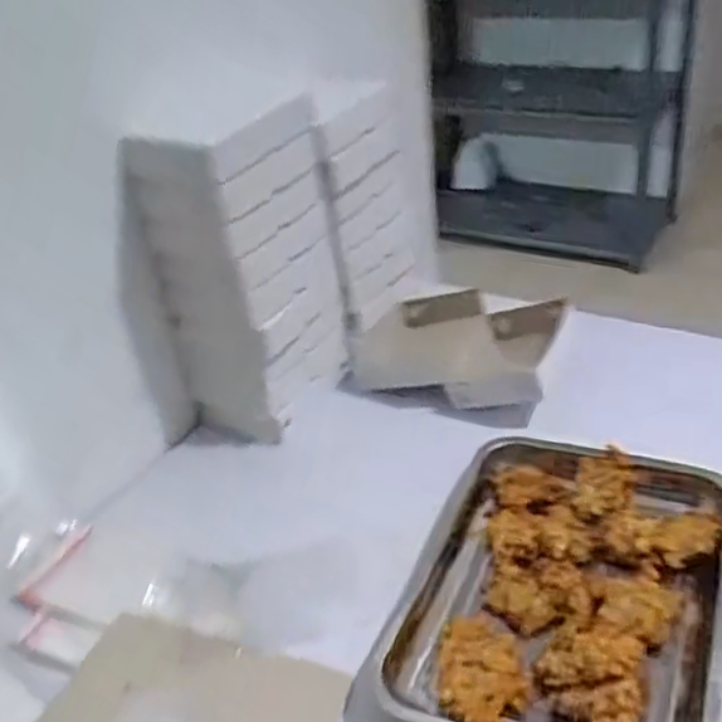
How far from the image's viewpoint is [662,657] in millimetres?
680

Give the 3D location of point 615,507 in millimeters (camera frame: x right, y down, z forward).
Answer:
(248, 142, 799)

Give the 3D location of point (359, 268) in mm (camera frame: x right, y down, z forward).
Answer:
(-2, -113, 987)

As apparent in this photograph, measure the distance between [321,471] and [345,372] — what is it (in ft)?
0.429

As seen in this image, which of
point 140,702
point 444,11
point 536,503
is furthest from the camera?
point 444,11

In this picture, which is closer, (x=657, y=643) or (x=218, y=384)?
(x=657, y=643)

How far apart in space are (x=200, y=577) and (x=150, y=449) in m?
0.219

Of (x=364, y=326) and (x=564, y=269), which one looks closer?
(x=364, y=326)

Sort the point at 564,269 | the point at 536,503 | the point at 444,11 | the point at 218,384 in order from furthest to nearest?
the point at 564,269 → the point at 444,11 → the point at 218,384 → the point at 536,503

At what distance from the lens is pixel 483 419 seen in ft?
3.074

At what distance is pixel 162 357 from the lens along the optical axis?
914 mm

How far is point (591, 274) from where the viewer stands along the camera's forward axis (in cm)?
258.9

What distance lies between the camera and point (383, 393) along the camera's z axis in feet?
3.274

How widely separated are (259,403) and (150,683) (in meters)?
0.333

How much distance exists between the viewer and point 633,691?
0.629m

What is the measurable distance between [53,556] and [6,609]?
0.203 feet

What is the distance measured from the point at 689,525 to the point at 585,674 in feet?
0.649

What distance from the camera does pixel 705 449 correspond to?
1.066m

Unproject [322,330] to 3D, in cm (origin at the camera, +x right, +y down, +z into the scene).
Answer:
(-4.6, -3.7, 96.2)

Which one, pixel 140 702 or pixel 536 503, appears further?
pixel 536 503

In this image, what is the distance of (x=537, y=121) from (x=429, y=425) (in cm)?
158.9

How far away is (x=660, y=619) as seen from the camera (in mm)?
694

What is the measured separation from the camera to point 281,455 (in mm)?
948
